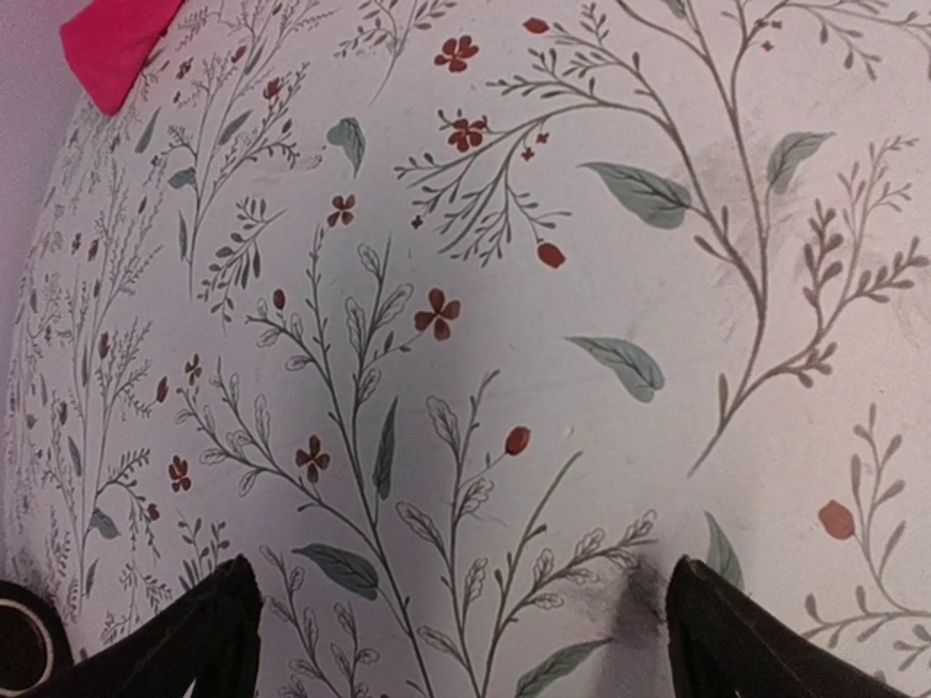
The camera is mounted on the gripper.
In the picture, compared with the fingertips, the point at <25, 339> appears higher.
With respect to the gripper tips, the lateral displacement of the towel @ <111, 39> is 25.2 centimeters left.
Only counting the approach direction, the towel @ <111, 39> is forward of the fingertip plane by 25.3 centimeters.
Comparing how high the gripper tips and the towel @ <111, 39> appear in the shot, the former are lower.
